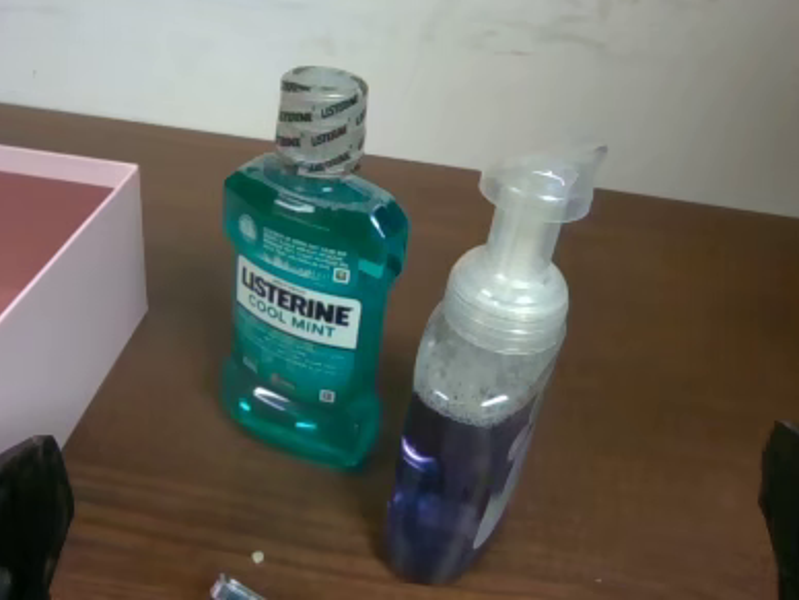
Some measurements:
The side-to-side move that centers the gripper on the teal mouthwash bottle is 1.1 inches to the left.
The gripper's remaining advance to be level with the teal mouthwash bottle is 5.9 inches.
